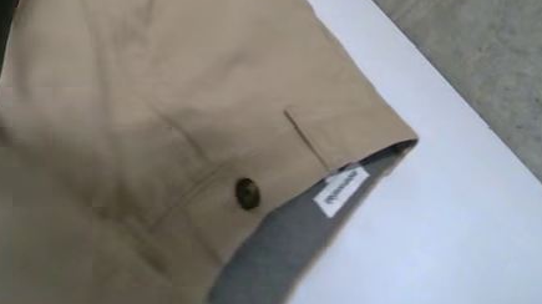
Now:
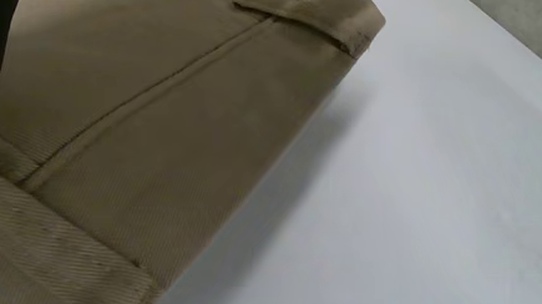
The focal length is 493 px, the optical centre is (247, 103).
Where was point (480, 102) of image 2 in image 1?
out of view
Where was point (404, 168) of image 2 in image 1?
out of view
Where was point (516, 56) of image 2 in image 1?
out of view
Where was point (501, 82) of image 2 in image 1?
out of view
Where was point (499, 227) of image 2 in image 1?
out of view
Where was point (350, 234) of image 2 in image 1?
out of view
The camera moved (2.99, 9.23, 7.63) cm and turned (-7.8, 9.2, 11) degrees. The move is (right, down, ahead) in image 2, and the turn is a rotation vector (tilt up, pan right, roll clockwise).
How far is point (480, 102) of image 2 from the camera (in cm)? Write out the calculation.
Same point in image 1: out of view, so can't triangulate
Estimated depth ≈ 34.2 cm
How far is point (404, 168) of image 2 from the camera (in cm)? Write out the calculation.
Same point in image 1: out of view, so can't triangulate
Estimated depth ≈ 23.1 cm
